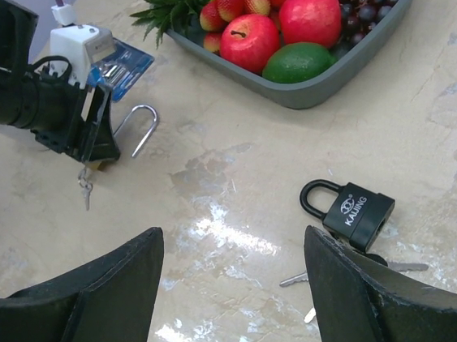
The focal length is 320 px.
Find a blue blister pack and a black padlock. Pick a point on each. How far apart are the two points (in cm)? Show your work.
Blue blister pack: at (119, 70), depth ≈ 55.4 cm
Black padlock: at (355, 218), depth ≈ 30.0 cm
Gap in the image plane ≈ 39.6 cm
Depth gap = 55.4 − 30.0 = 25.4 cm
Distance = √(gap in the image plane² + depth gap²) = √(39.6² + 25.4²) = 47.0 cm
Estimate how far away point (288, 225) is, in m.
0.349
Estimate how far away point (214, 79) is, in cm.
47.3
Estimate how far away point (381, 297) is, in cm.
7.0
